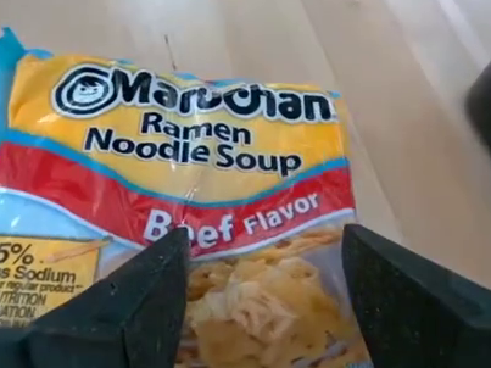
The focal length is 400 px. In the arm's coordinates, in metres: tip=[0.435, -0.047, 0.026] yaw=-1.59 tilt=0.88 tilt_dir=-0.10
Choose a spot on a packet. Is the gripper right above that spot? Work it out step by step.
Packet: at (178, 211)
Spot straight below the gripper: (264, 252)
Offset right in the picture: about -0.024 m
Offset up in the picture: about 0.011 m
Picture right, in the arm's axes = (cos(yaw), sin(yaw)) = (cos(-1.59), sin(-1.59)) = (-0.019, -1.000)
Picture up, in the arm's axes = (-sin(yaw), cos(yaw)) = (1.000, -0.019)
Move = offset right * picture right + offset up * picture up = -0.024 * (-0.019, -1.000) + 0.011 * (1.000, -0.019) = (0.011, 0.024) m
Target = tip + move = (0.435, -0.047) + (0.011, 0.024) = (0.446, -0.023) m
Distance to move = sqrt(0.011^2 + 0.024^2) = 0.026 m
Lined up (within 0.02 m)? 0.026 >= 0.02, so no
